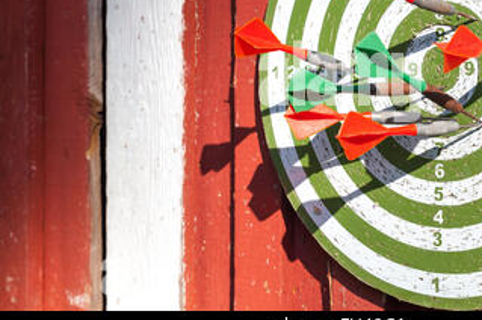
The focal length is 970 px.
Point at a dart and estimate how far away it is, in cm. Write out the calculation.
Position in the image: (376, 133)
Edges: (337, 138), (481, 124)
Size in the image = √((481 − 337)² + (138 − 124)²) = 145 px
Physical size ≈ 12.5 cm
Distance = focal length × physical size / size in the image = 970 × 12.5 / 145 = 83.6 cm
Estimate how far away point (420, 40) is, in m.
0.91
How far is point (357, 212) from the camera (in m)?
0.94
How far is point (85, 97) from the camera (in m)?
1.13
